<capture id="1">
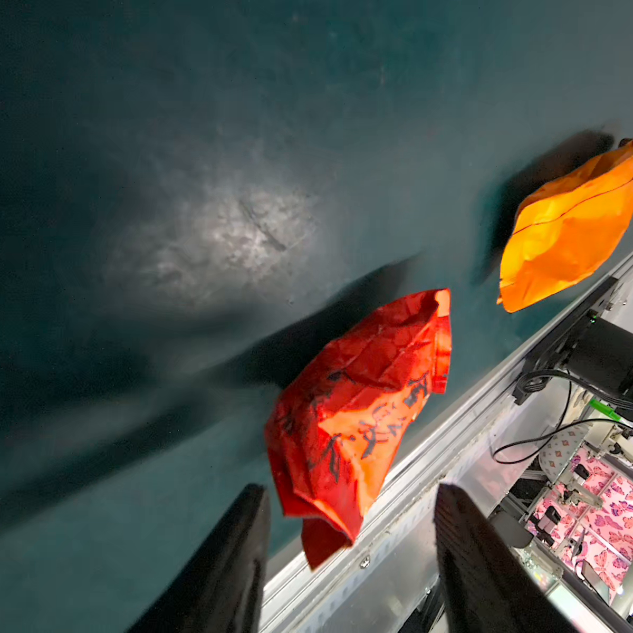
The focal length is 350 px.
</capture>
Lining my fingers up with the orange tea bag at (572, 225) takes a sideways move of 11.1 cm right.
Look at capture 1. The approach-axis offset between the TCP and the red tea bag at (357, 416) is 1.5 cm.
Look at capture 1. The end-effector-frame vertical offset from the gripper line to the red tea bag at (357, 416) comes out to 1.7 cm up.
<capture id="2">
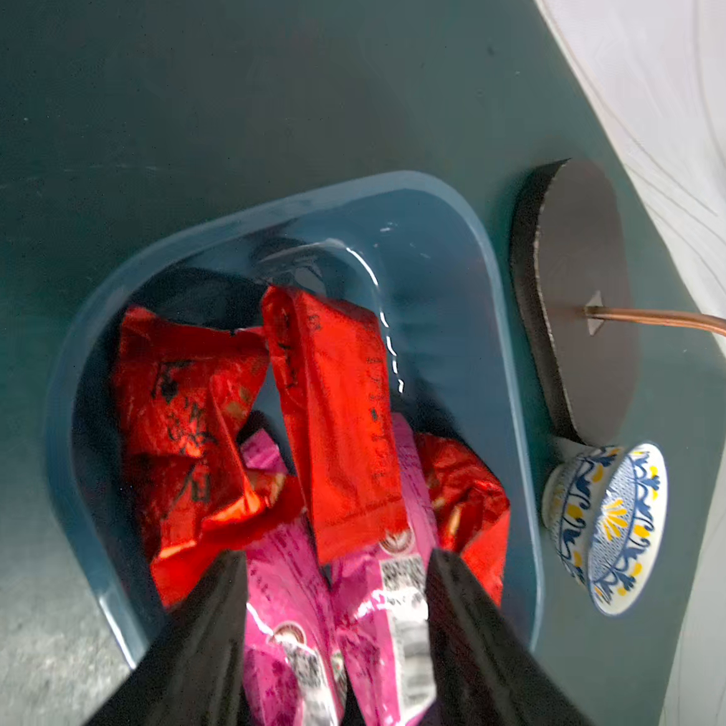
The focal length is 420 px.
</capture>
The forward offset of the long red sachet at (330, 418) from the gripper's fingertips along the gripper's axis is 5.9 cm.
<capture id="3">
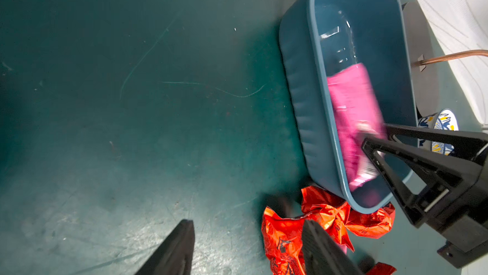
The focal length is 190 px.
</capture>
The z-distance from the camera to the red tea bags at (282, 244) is 18.3 cm.
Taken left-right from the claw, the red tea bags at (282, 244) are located 3.3 cm right.
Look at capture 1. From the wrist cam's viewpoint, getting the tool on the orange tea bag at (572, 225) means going up.
